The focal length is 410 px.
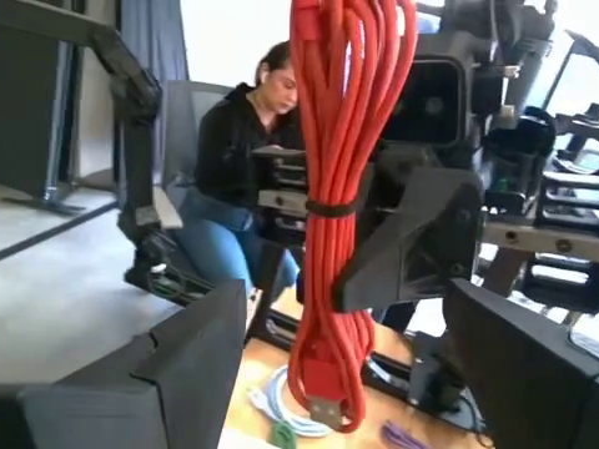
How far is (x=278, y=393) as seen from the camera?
0.646 m

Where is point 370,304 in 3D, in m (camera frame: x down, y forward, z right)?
(0.029, 0.144, 0.025)

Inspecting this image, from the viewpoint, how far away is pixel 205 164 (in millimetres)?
1490

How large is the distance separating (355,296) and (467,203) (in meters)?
0.068

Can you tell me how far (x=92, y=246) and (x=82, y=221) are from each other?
29.2cm

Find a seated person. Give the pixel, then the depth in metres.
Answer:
(237, 164), 1.466 metres

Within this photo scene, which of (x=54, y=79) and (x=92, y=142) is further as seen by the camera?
(x=92, y=142)

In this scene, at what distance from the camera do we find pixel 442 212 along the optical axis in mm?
163

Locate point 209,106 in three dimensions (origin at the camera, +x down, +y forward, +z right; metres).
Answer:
(-0.466, 1.609, -0.356)

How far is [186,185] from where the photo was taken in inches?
63.78

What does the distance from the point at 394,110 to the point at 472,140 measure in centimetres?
4.2

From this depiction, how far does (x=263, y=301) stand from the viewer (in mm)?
727

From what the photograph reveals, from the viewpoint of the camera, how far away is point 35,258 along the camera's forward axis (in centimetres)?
207.8

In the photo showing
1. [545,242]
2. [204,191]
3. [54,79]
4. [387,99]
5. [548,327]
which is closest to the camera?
[548,327]

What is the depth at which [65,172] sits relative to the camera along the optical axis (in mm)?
2741

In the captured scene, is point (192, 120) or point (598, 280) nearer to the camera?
point (598, 280)

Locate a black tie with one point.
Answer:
(330,207)

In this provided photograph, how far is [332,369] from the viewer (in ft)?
0.476

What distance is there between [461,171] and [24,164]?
9.605 feet
